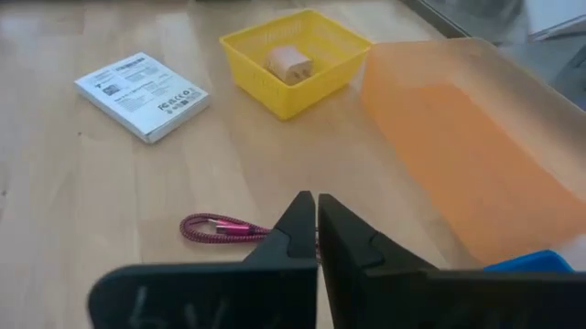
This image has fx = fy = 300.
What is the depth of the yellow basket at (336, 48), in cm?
36.7
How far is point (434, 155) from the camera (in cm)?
27.4
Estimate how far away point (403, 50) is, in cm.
36.4
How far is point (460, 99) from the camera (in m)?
0.409
